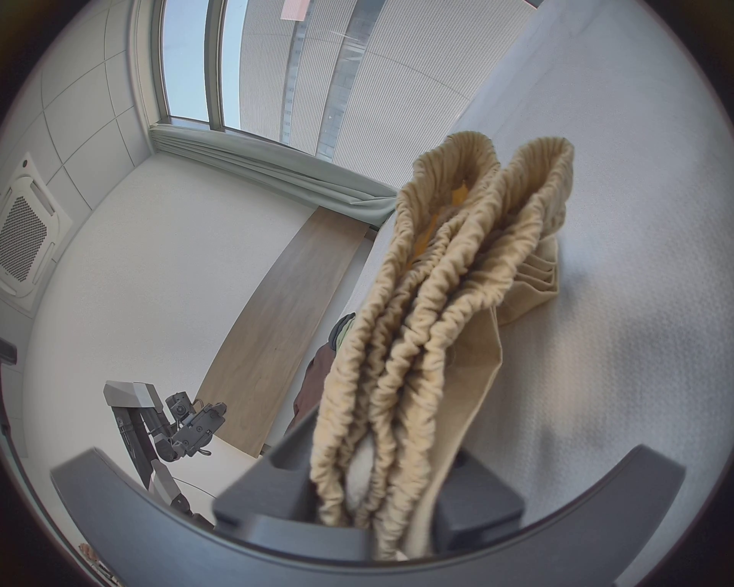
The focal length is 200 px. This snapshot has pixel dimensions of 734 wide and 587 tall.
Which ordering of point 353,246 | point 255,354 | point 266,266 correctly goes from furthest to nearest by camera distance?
point 353,246 > point 266,266 > point 255,354

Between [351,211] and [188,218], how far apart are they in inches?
44.62

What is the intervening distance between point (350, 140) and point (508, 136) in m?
1.114

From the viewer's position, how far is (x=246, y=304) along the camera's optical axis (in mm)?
942

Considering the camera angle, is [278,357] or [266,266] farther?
[266,266]

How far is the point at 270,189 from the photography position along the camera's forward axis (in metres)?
1.262

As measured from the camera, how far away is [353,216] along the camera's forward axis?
121.9cm

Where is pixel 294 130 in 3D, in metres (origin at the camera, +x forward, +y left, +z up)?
(1.007, 0.450, 1.048)

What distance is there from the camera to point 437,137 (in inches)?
32.41

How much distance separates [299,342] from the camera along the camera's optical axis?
93.6cm

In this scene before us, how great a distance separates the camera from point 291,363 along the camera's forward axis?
0.888 metres

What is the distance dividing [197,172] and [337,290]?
1.553 m

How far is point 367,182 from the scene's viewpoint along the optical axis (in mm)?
1067

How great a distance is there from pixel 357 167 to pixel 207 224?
1.047 meters

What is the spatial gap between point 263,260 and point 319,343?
0.588 metres

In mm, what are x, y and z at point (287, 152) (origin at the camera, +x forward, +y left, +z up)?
(1008, 474, 867)

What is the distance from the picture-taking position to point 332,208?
46.98 inches

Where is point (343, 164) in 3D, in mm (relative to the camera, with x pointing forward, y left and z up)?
(1118, 140, 824)

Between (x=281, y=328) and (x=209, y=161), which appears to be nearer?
(x=281, y=328)

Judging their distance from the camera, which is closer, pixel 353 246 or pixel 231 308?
pixel 231 308

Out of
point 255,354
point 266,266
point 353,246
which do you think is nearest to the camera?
point 255,354

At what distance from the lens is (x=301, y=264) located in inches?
43.56

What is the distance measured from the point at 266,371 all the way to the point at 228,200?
118.6 centimetres
